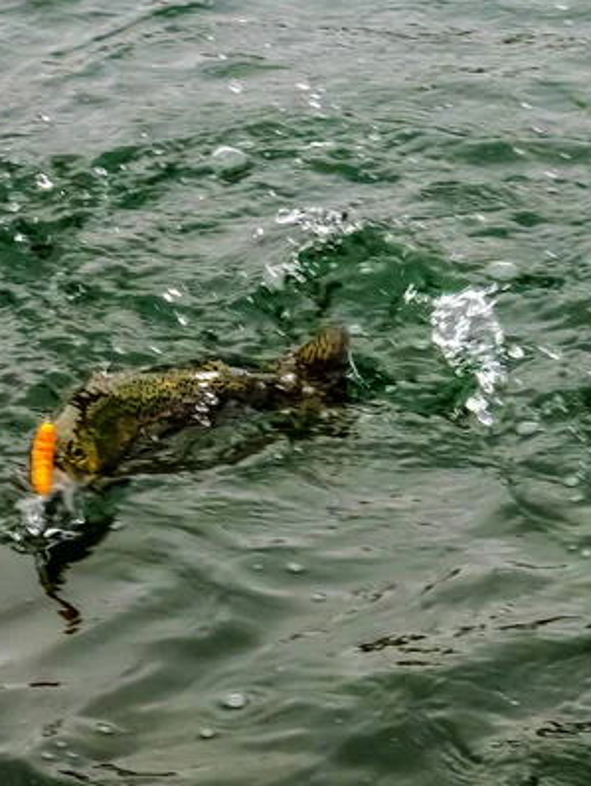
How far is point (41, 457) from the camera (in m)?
4.281
